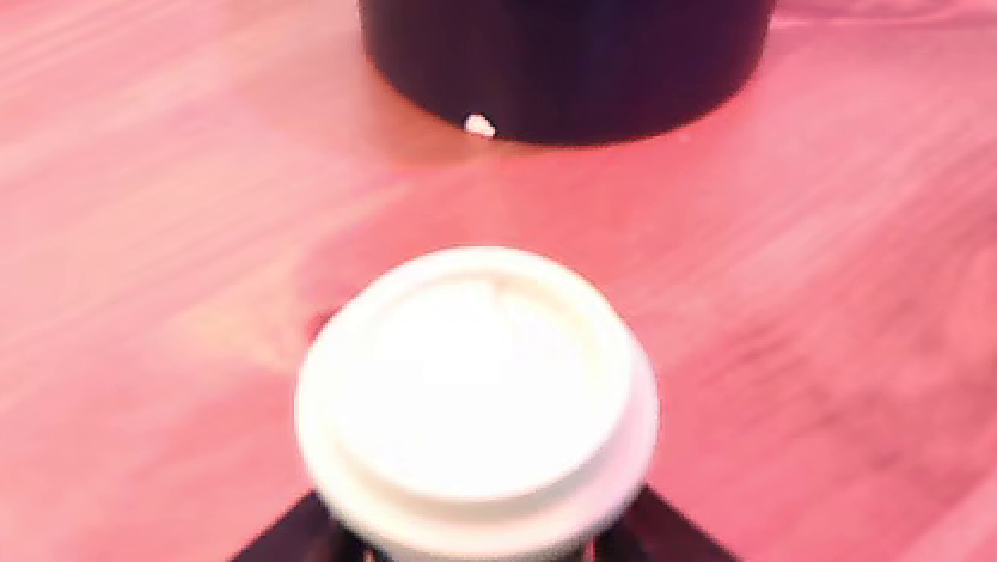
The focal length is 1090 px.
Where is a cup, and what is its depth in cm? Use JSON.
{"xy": [479, 395], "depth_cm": 9.7}
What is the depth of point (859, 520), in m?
0.143
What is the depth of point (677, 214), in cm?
18.3
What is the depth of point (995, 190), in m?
0.183
